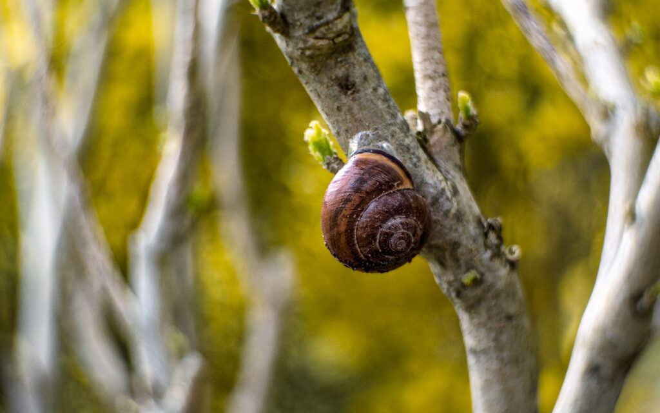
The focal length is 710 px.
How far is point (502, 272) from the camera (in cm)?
13.3
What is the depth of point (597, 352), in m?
0.136
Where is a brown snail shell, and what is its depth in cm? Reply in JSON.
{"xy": [374, 214], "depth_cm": 12.7}
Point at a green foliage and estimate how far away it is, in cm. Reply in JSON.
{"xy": [318, 141], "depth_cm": 13.4}
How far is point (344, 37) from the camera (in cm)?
11.5
